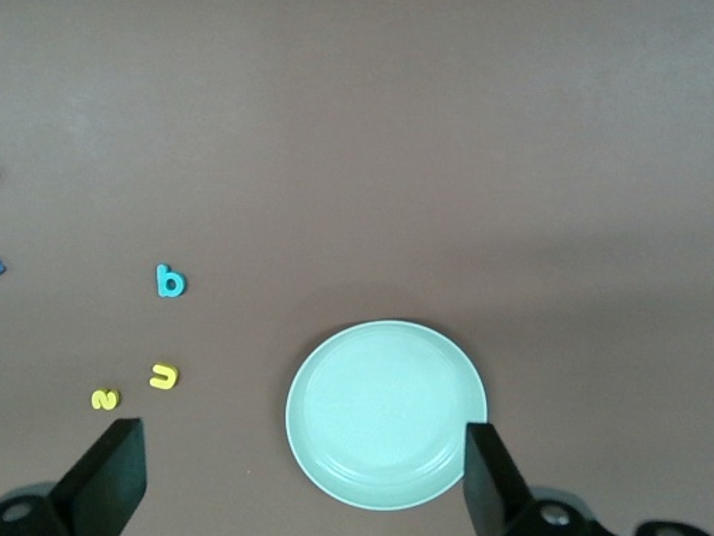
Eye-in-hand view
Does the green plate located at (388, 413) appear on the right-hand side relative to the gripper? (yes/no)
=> Yes.
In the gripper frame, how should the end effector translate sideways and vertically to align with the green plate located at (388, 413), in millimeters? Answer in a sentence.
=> Shift 58 millimetres to the right and 168 millimetres down.
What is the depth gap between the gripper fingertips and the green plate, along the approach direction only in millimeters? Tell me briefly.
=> About 379 millimetres, forward only.
